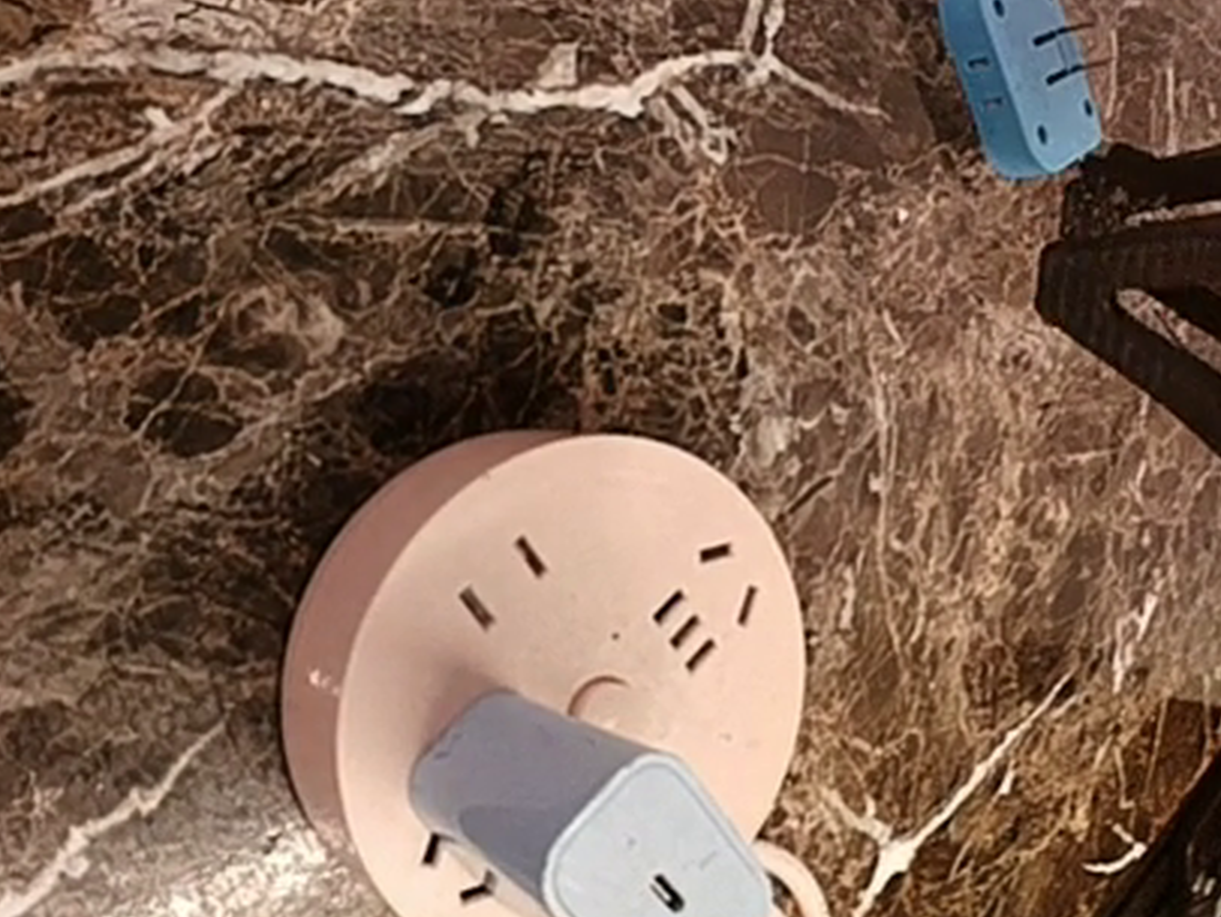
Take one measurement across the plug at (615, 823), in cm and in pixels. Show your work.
Actual size ~ 2.8 cm
Edges: (536, 915), (672, 758)
Size in the image = sqrt((672 - 536)**2 + (915 - 758)**2) = 208 px
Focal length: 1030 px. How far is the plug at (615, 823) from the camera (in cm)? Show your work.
Depth = focal length * actual size / size in the image = 1030 * 2.8 / 208 = 13.9 cm
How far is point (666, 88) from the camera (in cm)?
21.7
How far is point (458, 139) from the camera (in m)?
0.19
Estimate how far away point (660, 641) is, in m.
0.18
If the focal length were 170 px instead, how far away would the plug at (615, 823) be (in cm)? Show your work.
Depth = focal length * actual size / size in the image = 170 * 2.8 / 208 = 2.3 cm
